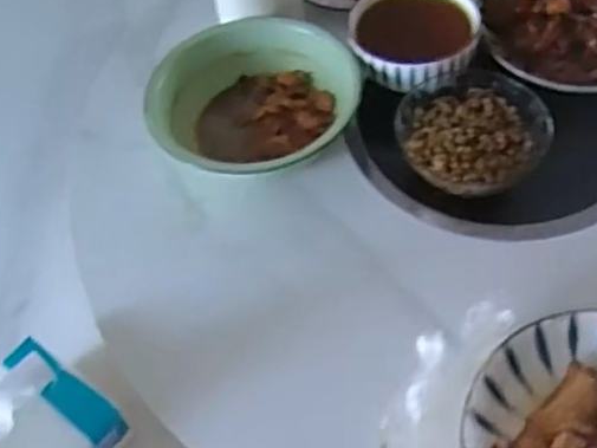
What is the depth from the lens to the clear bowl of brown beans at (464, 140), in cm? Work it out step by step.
Edge pixels: (393, 129), (554, 129)
Physical size across the view ≈ 13.0 cm
Size in pixels = 554 − 393 = 161 px
Focal length ≈ 790 px
Distance = focal length × physical size ÷ size in pixels = 790 × 13.0 ÷ 161 = 63.8 cm
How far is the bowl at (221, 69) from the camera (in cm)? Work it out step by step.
Edge pixels: (143, 97), (360, 97)
Physical size across the view ≈ 18.6 cm
Size in pixels = 360 − 143 = 217 px
Distance = focal length × physical size ÷ size in pixels = 790 × 18.6 ÷ 217 = 67.7 cm
